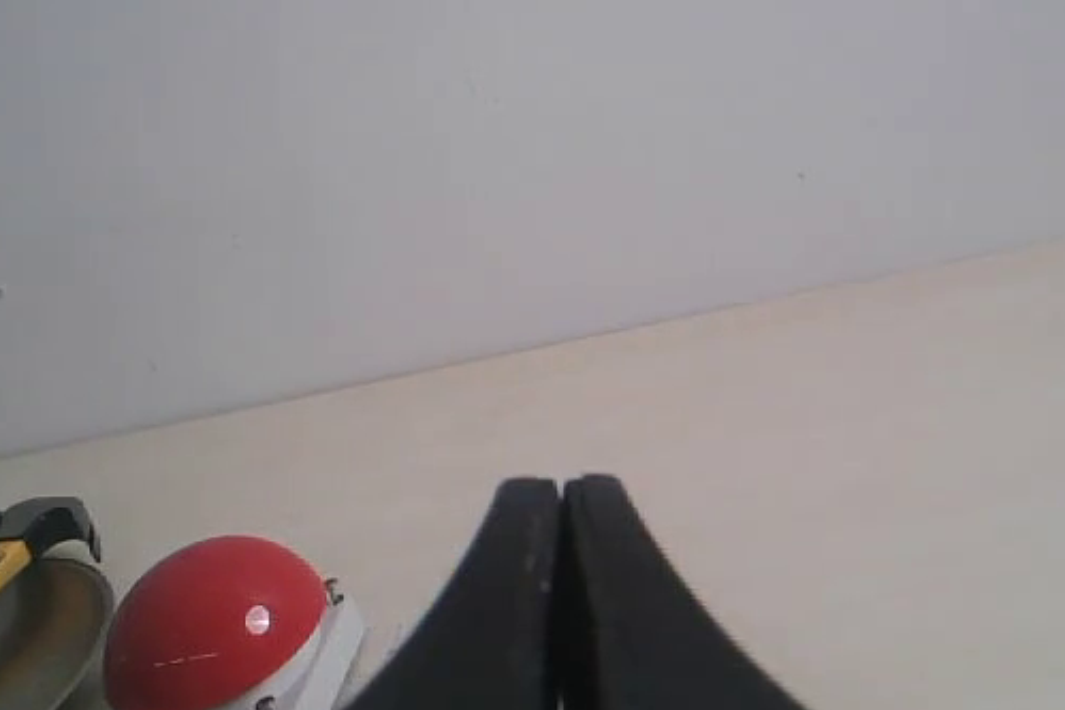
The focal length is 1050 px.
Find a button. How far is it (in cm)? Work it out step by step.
Position in the image: (214, 625)
Edge pixels: (100, 668), (358, 656)
Size in the image = √((358 - 100)² + (668 - 656)²) = 258 px
Actual size ≈ 9.9 cm
Distance = focal length · actual size / size in the image = 1050 · 9.9 / 258 = 40.3 cm
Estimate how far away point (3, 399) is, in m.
0.724
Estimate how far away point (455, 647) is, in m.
0.082
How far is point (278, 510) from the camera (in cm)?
58.7
